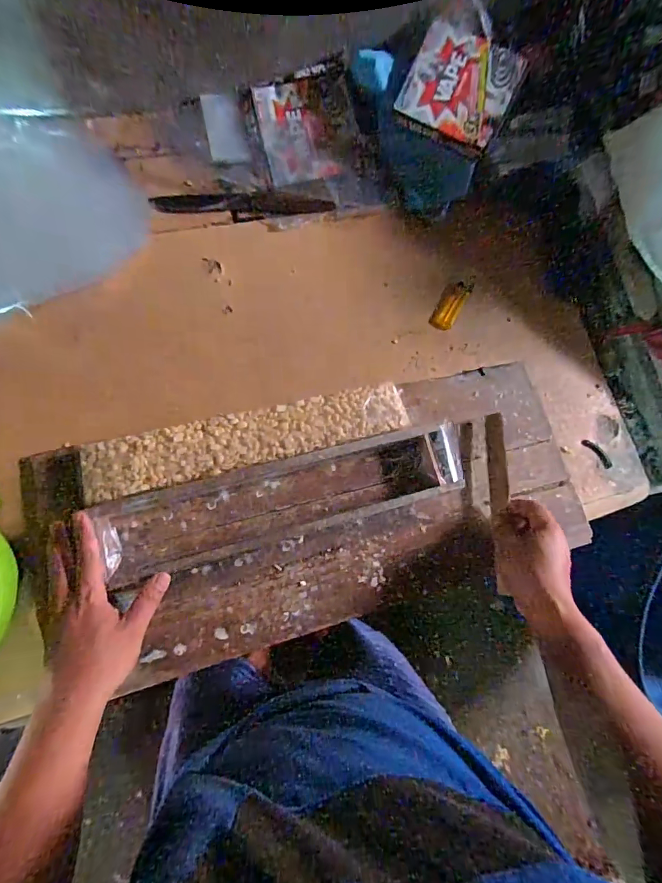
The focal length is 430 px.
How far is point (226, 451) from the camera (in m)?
0.474
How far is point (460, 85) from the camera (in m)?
0.548
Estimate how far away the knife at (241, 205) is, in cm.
60.7
